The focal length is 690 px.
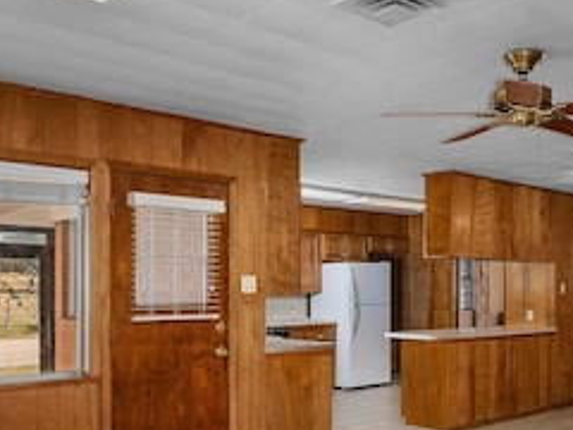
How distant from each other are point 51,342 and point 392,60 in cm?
262

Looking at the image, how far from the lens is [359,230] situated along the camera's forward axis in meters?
9.83

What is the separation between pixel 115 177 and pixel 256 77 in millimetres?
1189

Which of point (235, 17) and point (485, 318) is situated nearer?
point (235, 17)

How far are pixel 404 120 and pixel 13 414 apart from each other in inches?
118

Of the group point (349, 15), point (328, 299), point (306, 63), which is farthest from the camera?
point (328, 299)

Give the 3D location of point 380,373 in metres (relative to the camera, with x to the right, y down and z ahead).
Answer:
(1.30, 2.17, 9.16)

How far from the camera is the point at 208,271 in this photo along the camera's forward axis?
15.9ft

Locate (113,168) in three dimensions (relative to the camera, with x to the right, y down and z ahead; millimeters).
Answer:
(-1038, -259, 4469)

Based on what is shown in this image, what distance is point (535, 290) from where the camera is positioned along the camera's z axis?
25.2 ft

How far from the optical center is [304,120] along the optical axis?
479 cm

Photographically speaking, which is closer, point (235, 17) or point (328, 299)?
point (235, 17)

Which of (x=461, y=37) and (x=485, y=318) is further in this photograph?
(x=485, y=318)

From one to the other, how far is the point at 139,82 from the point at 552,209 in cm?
528

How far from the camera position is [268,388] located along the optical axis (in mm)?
5021

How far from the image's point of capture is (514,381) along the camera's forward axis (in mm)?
6899

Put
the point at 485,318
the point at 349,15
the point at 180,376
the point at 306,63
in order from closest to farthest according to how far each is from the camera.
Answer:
1. the point at 349,15
2. the point at 306,63
3. the point at 180,376
4. the point at 485,318

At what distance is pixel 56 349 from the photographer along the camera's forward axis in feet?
14.3

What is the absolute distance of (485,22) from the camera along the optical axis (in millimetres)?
3021

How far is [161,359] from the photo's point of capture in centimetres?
454

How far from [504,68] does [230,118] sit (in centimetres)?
189

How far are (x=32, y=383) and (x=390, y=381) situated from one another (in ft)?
20.6

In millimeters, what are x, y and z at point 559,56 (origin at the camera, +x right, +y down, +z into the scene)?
(1334, -759, 3361)
